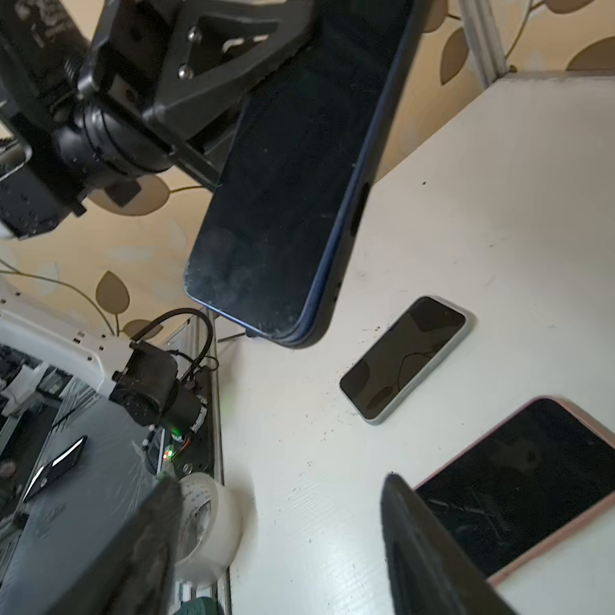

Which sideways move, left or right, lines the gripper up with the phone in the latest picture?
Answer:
right
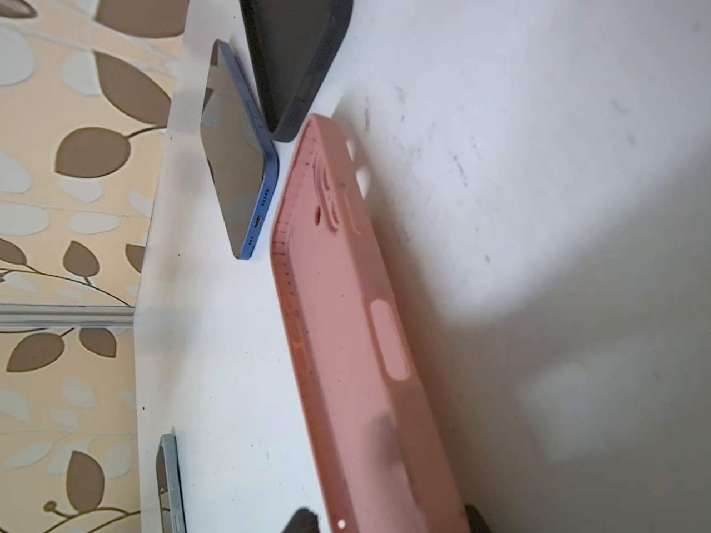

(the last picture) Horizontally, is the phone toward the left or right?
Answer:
left
